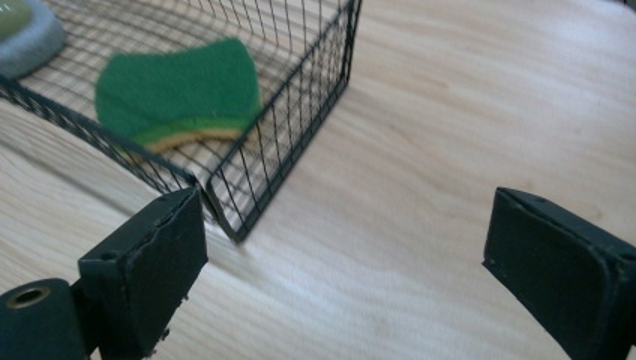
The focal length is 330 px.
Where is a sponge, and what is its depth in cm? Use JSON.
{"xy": [177, 98], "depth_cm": 20.3}
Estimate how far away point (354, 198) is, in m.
0.203
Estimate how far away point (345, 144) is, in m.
0.222
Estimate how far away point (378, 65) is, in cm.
26.1
